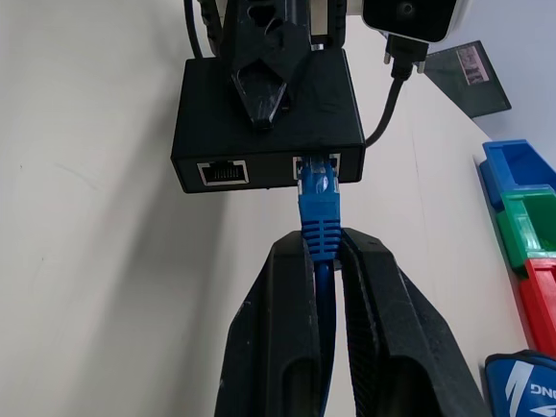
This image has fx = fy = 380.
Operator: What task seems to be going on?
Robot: A gripper is plugging in or unplugging a network cable at a black box.
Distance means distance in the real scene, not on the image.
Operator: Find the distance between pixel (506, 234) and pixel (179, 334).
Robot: A string stretched from pixel (506, 234) to pixel (179, 334) would measure 49.2 cm.
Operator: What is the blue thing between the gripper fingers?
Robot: It is a network cable with a clear plug and a blue boot.
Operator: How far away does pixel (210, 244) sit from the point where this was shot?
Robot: The camera is separated from pixel (210, 244) by 21.1 cm.
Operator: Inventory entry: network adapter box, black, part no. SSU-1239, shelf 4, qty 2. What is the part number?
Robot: The part number is SSU-1239.
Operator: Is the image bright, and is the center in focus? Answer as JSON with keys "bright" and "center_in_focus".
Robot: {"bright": true, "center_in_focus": true}
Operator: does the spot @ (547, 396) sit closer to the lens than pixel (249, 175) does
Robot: no
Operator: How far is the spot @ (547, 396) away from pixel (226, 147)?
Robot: The spot @ (547, 396) and pixel (226, 147) are 31.1 cm apart.
